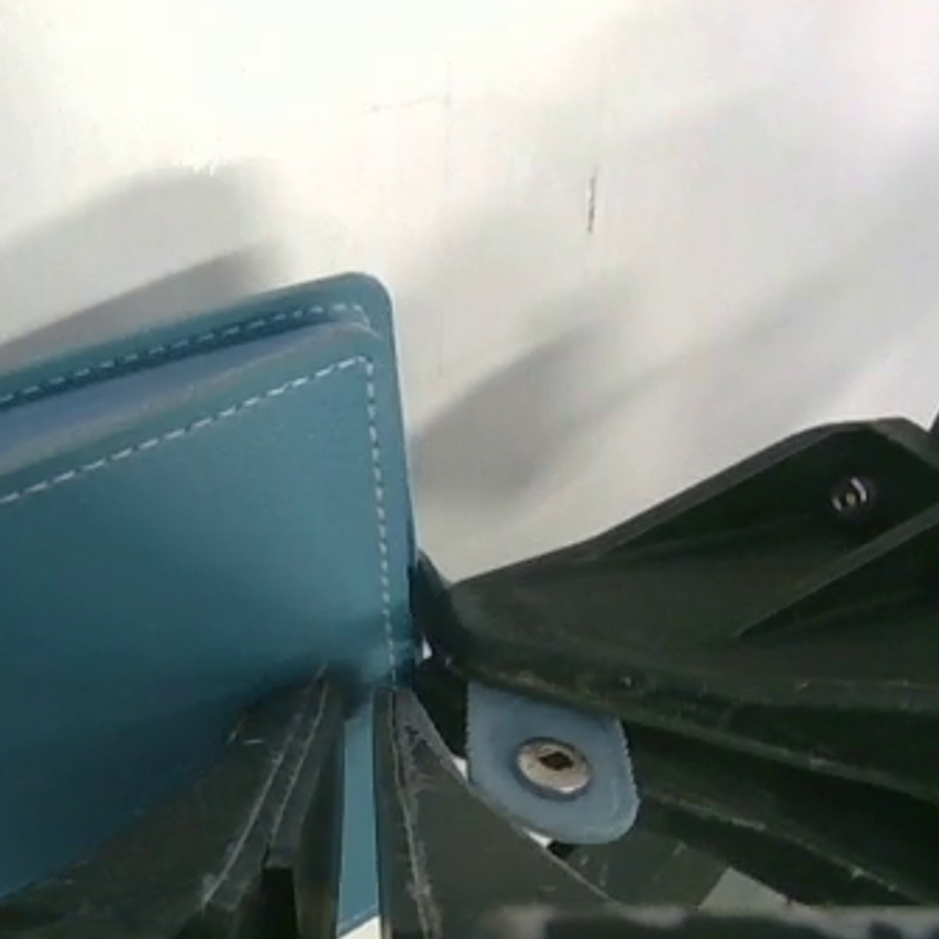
From the end effector fingertips to the card holder @ (x=26, y=581) it is 1.9 inches.
